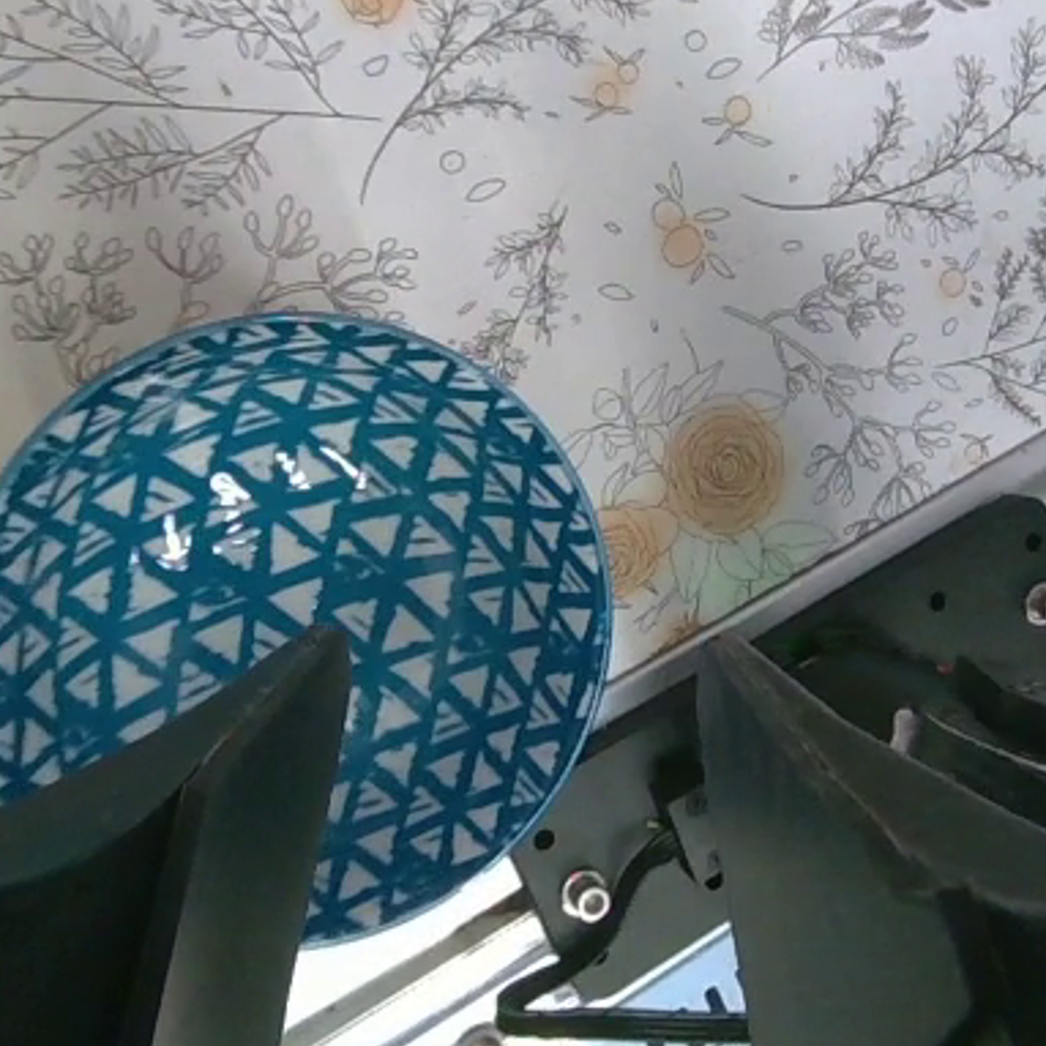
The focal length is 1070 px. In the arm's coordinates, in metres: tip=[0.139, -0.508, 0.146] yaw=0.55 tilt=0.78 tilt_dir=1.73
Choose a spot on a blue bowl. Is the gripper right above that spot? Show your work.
Blue bowl: at (269, 476)
Where the gripper would land: (374, 471)
Gap right in the picture ≈ -0.022 m
Gap up in the picture ≈ 0.000 m
Picture right, in the arm's axes = (cos(yaw), sin(yaw)) = (cos(0.55), sin(0.55)) = (0.853, 0.523)
Picture up, in the arm's axes = (-sin(yaw), cos(yaw)) = (-0.523, 0.853)
Move = gap right * picture right + gap up * picture up = -0.022 * (0.853, 0.523) + 0.000 * (-0.523, 0.853) = (-0.019, -0.012) m
Target = tip + move = (0.139, -0.508) + (-0.019, -0.012) = (0.120, -0.520) m
Length of the move = sqrt((-0.019)^2 + (-0.012)^2) = 0.022 m
Lined up (within 0.02 m)? 0.022 >= 0.02, so no
